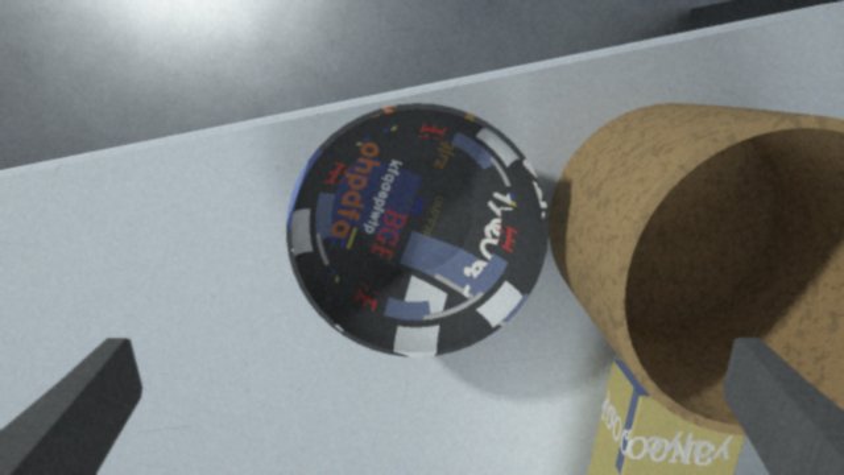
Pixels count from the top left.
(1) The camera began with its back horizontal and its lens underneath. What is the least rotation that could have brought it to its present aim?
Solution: 15°
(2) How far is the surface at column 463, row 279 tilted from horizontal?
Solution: 44°
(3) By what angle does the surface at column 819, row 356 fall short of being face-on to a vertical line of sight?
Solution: 90°
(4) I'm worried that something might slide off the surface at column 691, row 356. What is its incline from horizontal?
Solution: 89°
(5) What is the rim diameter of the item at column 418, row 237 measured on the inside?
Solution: 87 millimeters
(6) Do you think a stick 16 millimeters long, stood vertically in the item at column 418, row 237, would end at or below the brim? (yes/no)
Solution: Yes
